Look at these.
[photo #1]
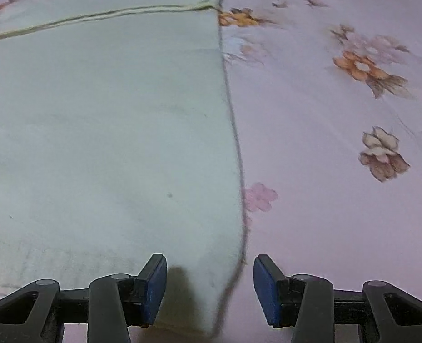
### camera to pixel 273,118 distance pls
250 millimeters

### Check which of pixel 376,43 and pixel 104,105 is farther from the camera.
pixel 376,43

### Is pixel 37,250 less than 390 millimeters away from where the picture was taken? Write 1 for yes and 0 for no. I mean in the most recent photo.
1

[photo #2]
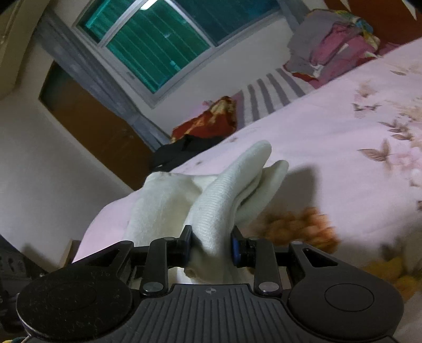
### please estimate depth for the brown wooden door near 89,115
1911 millimeters

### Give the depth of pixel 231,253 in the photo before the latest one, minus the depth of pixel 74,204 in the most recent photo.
-1791 millimeters

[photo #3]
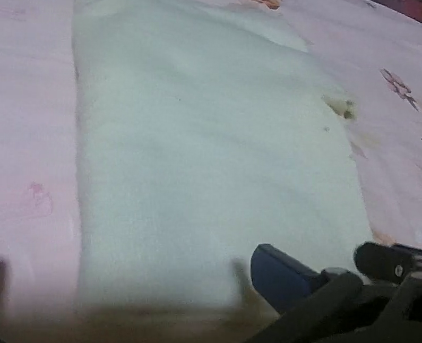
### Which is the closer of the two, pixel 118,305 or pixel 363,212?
pixel 118,305

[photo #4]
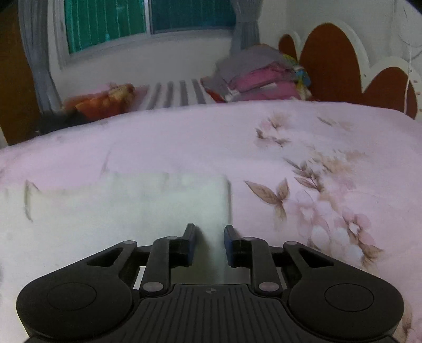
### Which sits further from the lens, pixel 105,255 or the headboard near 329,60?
the headboard near 329,60

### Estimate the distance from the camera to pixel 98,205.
176 millimeters

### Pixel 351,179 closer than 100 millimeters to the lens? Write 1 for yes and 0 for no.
0

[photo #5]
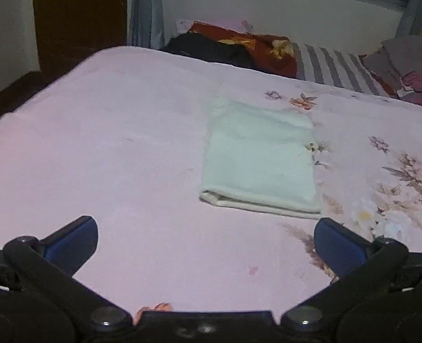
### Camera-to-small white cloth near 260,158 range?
572 millimeters

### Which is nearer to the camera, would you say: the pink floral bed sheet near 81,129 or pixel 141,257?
pixel 141,257

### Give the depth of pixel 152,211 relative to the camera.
447 millimeters

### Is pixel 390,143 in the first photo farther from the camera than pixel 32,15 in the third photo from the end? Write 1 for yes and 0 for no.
0

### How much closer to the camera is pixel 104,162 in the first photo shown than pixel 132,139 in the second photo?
1829 millimeters

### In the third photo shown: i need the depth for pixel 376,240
263 millimeters

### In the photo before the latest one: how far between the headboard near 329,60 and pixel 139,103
1225 millimeters

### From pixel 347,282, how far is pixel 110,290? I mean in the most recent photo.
322 millimeters

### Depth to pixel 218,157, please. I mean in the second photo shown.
440 millimeters

